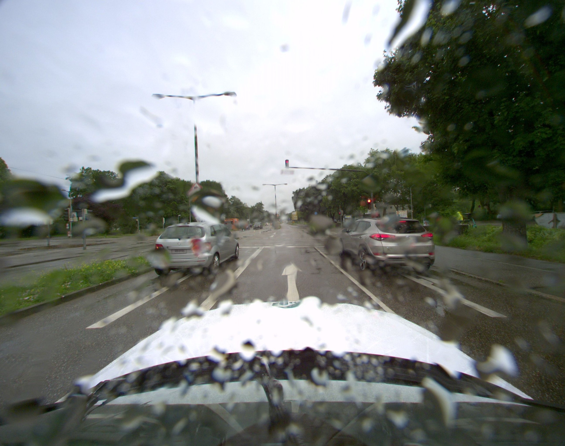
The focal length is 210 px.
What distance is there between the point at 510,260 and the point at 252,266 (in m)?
8.59

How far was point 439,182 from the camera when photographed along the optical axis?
10.4m

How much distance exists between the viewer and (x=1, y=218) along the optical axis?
39.5 m

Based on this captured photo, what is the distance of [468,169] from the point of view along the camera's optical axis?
8.08m

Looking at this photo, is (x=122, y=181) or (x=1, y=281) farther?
(x=122, y=181)

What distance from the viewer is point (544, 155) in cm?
653

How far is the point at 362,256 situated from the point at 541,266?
5177 millimetres

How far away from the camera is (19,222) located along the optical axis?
137ft

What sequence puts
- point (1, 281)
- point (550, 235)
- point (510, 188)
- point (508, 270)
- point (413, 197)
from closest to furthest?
point (1, 281) < point (508, 270) < point (510, 188) < point (550, 235) < point (413, 197)

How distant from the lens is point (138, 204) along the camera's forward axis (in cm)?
5539

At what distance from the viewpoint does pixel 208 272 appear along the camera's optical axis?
606cm

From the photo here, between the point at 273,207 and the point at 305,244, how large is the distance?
33407 mm

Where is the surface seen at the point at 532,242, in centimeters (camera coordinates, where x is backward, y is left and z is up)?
(-1219, -1421, -117)

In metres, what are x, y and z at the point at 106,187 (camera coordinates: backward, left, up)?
(-65.34, 55.54, 10.53)

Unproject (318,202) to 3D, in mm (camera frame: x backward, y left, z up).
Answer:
(-53375, -7999, 4722)

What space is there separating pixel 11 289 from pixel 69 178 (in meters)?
81.1

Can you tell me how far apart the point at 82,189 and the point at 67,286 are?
78336 mm

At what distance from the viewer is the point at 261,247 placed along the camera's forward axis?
44.1 ft

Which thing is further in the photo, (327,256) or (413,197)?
(413,197)

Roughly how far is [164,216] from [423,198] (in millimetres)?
61725

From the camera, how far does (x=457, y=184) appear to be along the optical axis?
384 inches

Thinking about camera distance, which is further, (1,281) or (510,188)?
(510,188)

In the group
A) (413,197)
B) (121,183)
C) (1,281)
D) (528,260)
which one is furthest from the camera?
(121,183)
